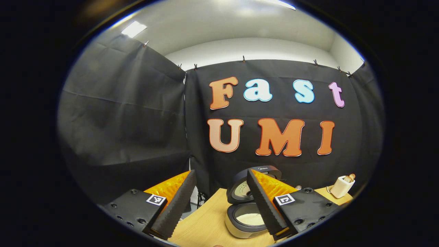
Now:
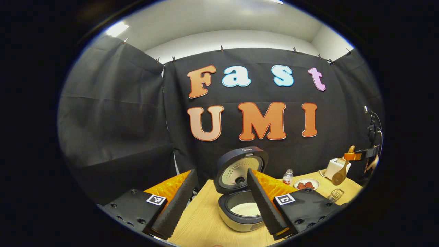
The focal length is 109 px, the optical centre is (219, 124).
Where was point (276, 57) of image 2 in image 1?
[297, 71]
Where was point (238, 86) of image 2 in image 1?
[260, 101]
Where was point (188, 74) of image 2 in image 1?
[210, 85]
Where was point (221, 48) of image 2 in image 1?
[243, 58]
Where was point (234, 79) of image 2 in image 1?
[256, 93]
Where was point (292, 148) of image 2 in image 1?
[306, 164]
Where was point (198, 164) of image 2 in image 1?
[212, 172]
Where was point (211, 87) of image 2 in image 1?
[233, 99]
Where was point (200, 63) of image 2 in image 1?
[222, 73]
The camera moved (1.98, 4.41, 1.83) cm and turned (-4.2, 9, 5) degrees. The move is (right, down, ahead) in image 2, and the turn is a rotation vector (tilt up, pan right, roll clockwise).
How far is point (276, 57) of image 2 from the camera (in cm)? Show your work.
Same point in image 1: (297, 71)
Lens distortion: too large to triangulate
Depth ≈ 69.3 cm
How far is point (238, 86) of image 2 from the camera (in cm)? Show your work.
Same point in image 1: (260, 101)
Lens distortion: too large to triangulate
Depth ≈ 79.5 cm
